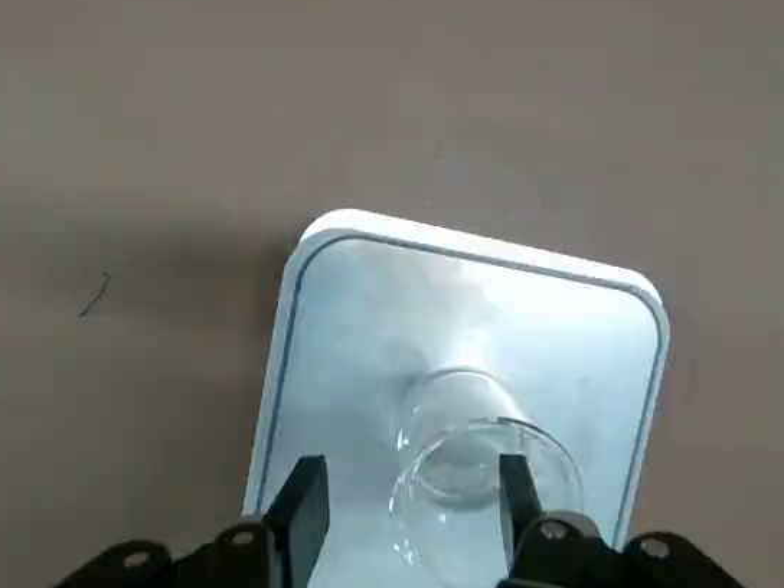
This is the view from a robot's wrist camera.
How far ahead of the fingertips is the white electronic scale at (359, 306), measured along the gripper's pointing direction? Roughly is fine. 5cm
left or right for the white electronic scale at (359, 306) left
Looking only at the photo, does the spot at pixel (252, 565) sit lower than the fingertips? yes
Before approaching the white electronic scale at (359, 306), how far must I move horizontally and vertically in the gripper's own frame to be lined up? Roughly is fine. left: 2cm and up: 4cm
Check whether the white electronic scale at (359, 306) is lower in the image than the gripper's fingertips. no
